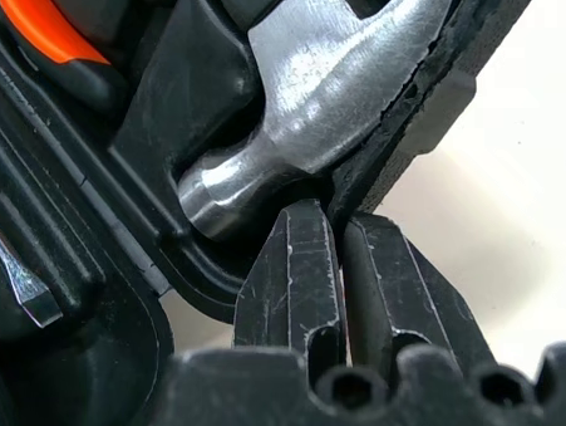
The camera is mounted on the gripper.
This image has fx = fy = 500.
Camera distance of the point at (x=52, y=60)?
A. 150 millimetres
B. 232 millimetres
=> A. 150 millimetres
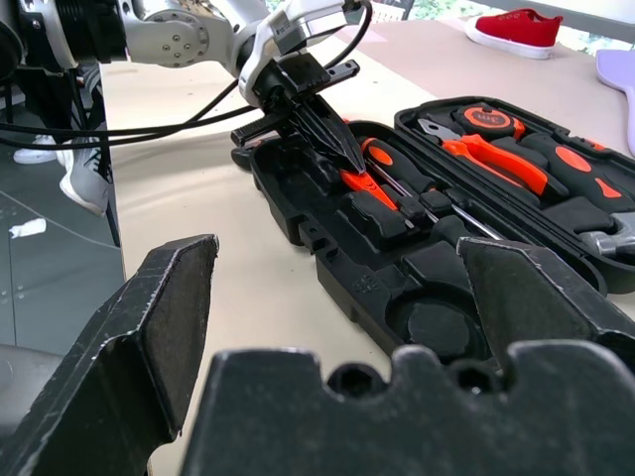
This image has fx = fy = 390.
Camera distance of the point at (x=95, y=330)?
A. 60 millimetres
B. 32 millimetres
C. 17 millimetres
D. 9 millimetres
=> A. 60 millimetres
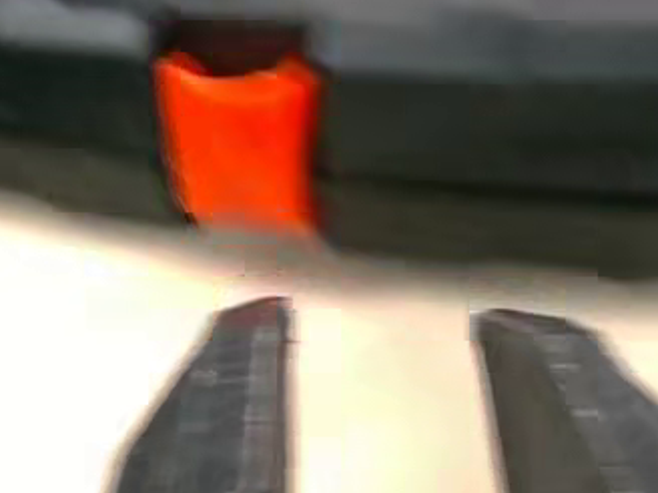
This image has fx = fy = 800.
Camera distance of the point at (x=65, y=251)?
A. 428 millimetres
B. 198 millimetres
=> B. 198 millimetres
